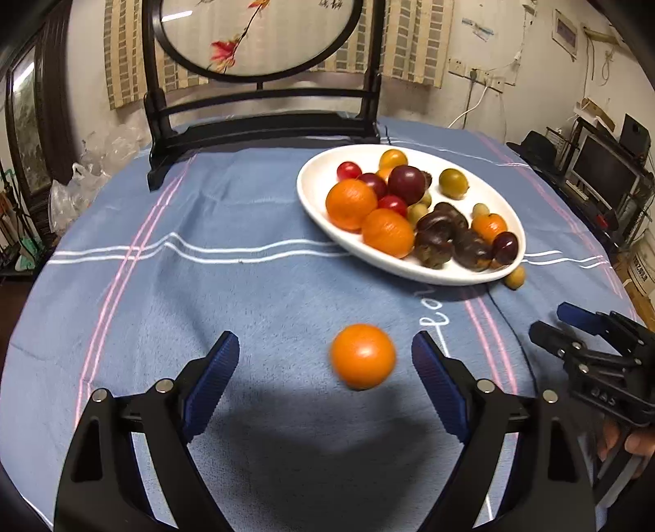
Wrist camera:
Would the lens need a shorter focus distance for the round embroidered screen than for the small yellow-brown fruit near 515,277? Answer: no
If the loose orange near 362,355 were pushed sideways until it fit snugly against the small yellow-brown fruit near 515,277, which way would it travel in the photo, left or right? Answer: right
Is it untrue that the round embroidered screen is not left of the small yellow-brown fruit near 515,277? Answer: yes
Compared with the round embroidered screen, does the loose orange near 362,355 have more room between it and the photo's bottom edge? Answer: no
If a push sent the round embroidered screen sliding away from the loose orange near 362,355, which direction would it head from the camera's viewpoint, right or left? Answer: left
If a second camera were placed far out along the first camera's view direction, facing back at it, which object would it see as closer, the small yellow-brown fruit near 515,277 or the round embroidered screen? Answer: the round embroidered screen
